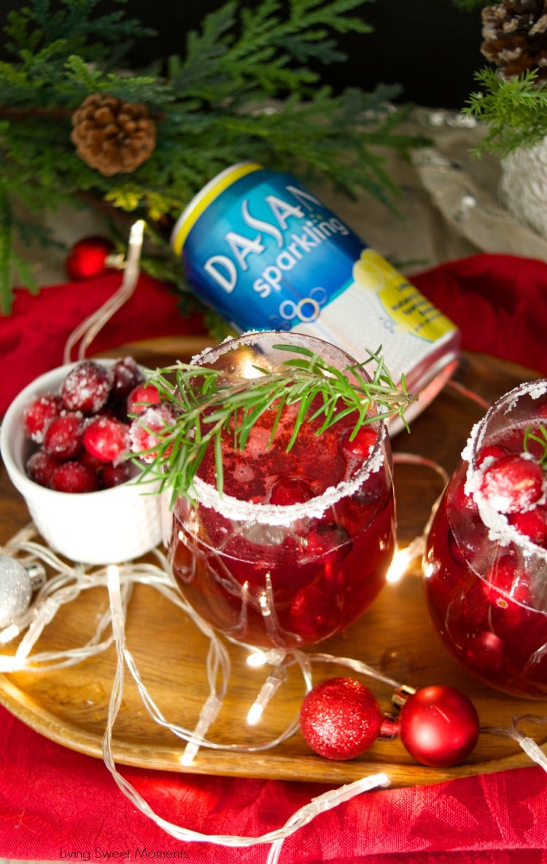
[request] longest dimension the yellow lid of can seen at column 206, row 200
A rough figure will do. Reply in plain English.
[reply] 5 cm.
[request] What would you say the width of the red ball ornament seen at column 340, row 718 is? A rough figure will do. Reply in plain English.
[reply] 3 cm
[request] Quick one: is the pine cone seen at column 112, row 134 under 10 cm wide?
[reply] Yes
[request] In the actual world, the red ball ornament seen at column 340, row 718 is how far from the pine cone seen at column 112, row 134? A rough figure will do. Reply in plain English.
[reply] About 29 cm.
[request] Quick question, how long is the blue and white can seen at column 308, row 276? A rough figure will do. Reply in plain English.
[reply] It's about 14 cm long.
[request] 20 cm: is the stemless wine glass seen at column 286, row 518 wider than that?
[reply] No
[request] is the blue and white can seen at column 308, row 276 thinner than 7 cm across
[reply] Yes
